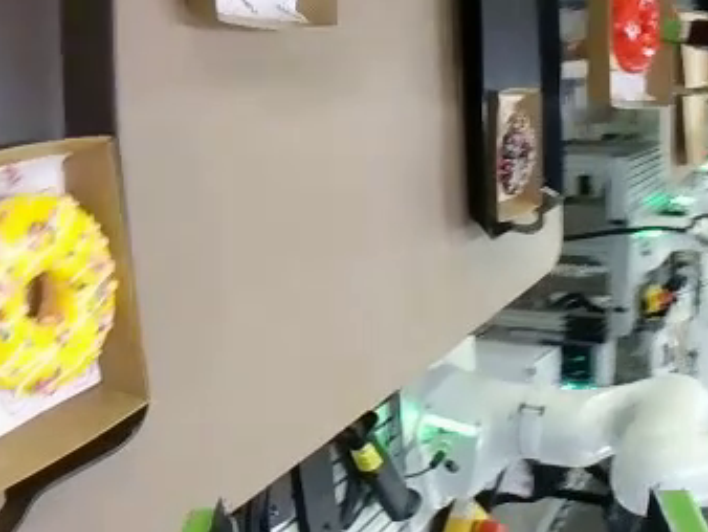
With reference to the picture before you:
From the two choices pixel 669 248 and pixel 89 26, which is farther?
pixel 669 248

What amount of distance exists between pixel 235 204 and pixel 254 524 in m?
0.394

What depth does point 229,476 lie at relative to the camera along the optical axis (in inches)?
20.12

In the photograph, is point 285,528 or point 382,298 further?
point 285,528

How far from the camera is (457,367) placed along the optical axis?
3.629 ft

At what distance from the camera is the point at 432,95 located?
28.62 inches

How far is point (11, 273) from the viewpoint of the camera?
318 millimetres

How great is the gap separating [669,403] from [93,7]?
2.745 feet

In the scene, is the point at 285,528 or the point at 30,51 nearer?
the point at 30,51

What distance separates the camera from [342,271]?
0.616 meters

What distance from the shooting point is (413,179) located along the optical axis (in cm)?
70.6

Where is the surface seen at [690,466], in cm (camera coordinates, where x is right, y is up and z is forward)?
(40.3, -24.6, 83.4)

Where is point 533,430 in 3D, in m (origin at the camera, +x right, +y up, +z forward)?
(0.240, -0.225, 0.995)

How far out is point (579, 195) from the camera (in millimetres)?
2483

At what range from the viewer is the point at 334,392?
0.617m

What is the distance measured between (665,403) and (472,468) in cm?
29.1

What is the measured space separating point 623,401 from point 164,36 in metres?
0.775
